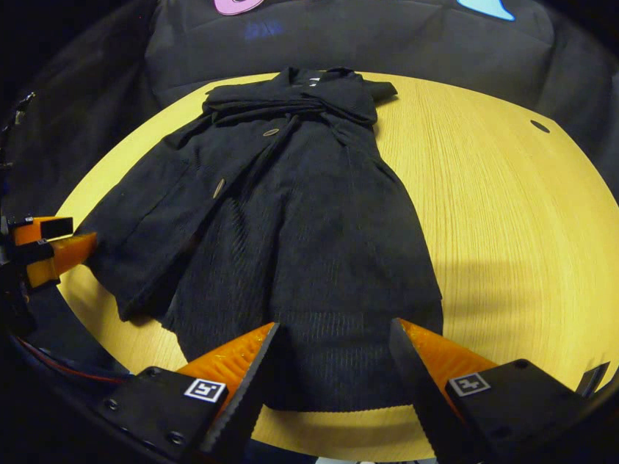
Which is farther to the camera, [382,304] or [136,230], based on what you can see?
[136,230]

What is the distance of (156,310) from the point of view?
0.152 meters

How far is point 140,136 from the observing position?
1.253ft

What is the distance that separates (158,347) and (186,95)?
3.554 ft

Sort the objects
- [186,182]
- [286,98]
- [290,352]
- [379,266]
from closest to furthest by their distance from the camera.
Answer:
[290,352]
[379,266]
[186,182]
[286,98]

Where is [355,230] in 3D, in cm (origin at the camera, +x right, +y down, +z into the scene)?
(3.3, -0.1, 17.2)

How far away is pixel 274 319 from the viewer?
0.463ft

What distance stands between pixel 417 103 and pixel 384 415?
0.459m

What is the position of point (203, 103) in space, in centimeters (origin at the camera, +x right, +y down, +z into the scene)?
(-17.4, -23.8, 31.6)

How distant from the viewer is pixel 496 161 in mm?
218

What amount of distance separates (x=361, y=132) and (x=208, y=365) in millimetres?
274

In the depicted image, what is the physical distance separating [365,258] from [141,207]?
23.0cm

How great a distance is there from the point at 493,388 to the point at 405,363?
55 millimetres

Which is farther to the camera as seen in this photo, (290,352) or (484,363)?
(290,352)

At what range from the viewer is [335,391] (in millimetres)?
108

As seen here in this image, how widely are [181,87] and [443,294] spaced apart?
1.161 m

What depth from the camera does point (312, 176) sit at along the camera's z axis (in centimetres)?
21.5

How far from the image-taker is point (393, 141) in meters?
0.251

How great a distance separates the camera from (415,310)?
13.3 cm

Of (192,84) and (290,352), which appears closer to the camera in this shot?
(290,352)

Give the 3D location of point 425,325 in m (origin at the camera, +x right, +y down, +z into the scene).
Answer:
(0.071, 0.064, 0.126)

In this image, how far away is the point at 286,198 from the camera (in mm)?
201

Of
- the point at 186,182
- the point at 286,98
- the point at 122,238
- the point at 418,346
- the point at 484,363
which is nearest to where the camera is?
the point at 484,363
